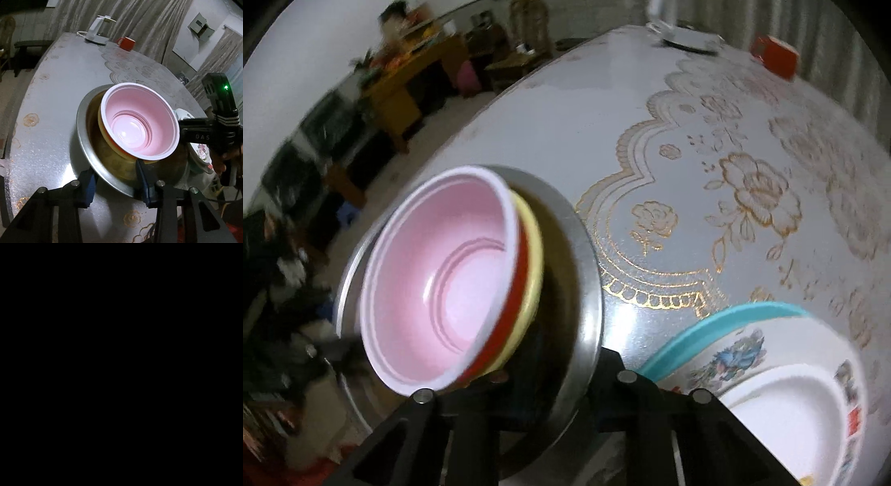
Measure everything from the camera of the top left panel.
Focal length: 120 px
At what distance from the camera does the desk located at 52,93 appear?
17.8 centimetres.

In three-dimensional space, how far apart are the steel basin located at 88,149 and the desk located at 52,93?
14.7 centimetres.

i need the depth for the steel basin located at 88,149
9.7 centimetres.

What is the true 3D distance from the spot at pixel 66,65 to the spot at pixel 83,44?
27.0 centimetres.

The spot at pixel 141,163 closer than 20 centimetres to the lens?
Yes.

